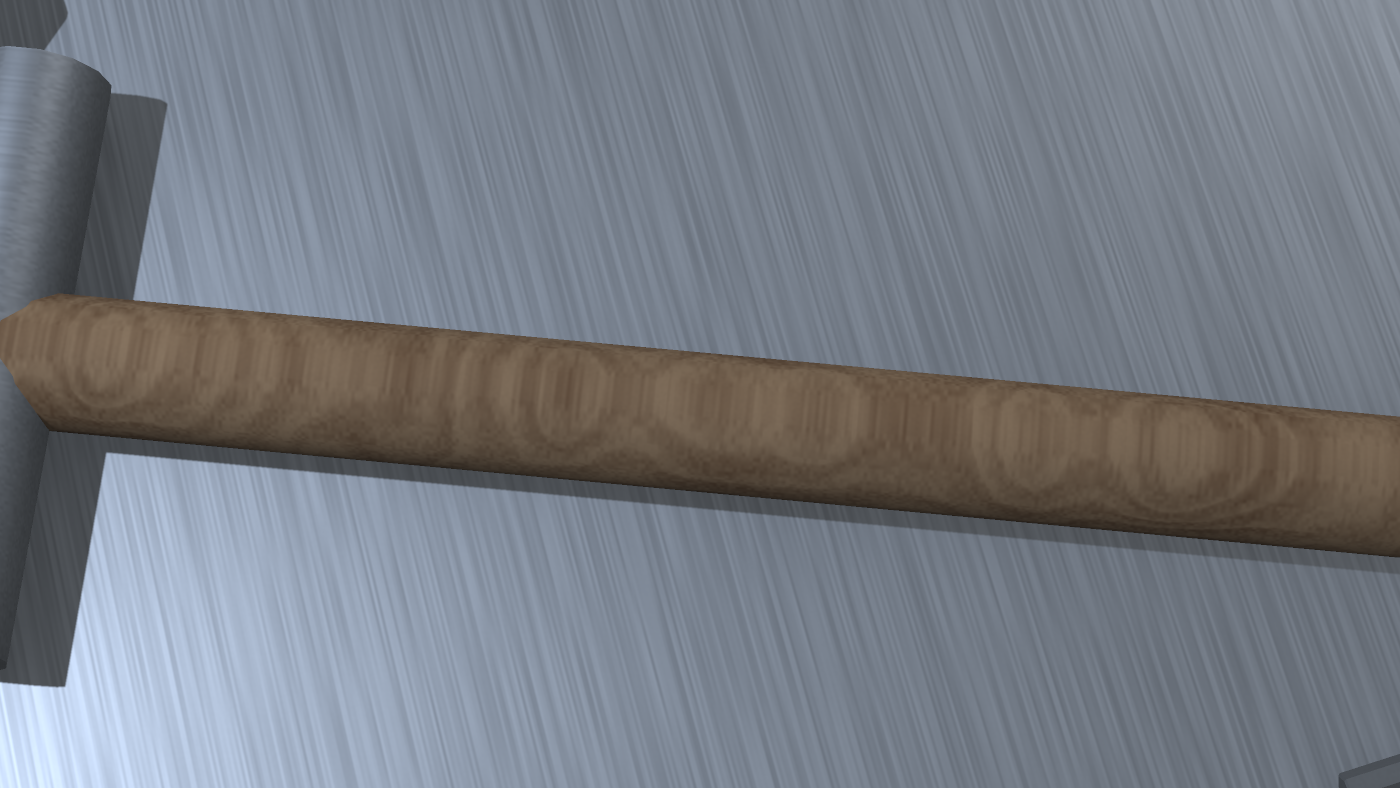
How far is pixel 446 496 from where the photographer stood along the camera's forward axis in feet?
1.635

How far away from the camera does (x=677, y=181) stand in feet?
1.699

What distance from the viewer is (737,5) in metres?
0.529

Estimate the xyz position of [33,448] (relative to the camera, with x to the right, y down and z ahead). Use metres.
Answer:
(-0.117, 0.010, 0.484)

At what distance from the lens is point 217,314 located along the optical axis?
0.487m

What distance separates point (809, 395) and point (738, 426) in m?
0.014

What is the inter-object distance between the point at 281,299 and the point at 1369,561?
0.205 meters

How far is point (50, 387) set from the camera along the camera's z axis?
1.579 feet

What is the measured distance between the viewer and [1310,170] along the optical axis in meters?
0.518

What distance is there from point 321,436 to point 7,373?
0.184 ft

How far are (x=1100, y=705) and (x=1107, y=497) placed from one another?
0.038 metres

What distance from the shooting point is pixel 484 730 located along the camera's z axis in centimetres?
48.5

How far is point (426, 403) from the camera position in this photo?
1.569ft

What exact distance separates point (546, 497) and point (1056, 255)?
105 millimetres

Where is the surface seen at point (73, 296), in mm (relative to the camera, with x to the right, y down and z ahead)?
(-112, -17, 490)

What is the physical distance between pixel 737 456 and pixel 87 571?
0.120m

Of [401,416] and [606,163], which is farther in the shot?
[606,163]

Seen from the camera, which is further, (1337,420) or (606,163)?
(606,163)

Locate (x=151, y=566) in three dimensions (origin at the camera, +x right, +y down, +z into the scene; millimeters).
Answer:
(-99, 31, 495)

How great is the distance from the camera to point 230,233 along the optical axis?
1.690 ft
